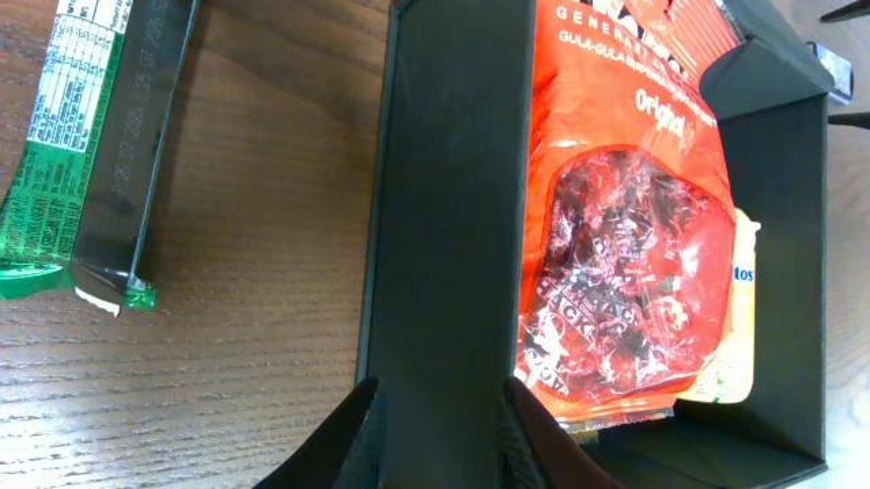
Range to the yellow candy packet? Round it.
20 cm
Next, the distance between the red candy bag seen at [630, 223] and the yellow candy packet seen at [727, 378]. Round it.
12 cm
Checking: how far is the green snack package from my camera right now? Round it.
11 cm
